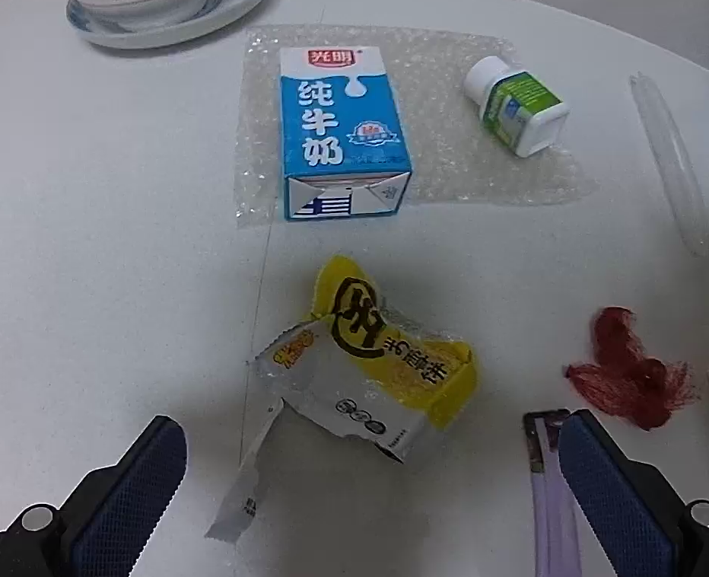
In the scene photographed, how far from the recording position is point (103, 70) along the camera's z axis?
31.5 centimetres

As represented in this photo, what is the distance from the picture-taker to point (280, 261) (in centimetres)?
25.7

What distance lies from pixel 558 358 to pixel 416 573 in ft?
0.462

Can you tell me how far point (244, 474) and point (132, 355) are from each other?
0.290ft

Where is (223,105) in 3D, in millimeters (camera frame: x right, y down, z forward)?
(-93, -129, 303)

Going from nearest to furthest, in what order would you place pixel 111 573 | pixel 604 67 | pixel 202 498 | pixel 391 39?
1. pixel 111 573
2. pixel 202 498
3. pixel 391 39
4. pixel 604 67

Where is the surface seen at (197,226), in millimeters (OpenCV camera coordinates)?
(-92, -36, 261)

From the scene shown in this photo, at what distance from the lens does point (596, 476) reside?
8.4 centimetres

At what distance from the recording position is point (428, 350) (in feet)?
0.753

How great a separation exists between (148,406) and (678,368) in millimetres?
305

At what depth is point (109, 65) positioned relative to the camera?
318 mm

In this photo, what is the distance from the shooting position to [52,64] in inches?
12.51

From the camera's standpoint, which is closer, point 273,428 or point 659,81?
point 273,428

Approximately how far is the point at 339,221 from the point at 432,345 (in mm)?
92

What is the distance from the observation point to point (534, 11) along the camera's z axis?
16.15 inches

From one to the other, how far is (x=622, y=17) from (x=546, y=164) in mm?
302

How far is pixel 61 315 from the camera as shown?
22.9 centimetres

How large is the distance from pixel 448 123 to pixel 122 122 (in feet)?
0.760

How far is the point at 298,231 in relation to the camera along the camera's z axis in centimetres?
26.6

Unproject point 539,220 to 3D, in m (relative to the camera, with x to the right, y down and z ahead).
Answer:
(0.121, -0.045, 0.287)

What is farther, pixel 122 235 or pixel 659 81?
pixel 659 81

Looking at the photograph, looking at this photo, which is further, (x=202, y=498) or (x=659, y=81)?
(x=659, y=81)

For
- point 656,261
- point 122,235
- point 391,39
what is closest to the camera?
point 122,235
